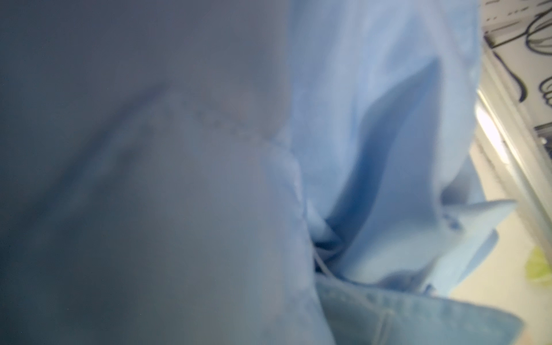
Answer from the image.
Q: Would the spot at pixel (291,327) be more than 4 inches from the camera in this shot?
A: nope
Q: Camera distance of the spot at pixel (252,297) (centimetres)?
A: Maybe 6 centimetres.
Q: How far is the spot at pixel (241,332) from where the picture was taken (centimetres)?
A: The camera is 5 centimetres from the spot at pixel (241,332).
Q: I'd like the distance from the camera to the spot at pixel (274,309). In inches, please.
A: That's 2 inches.
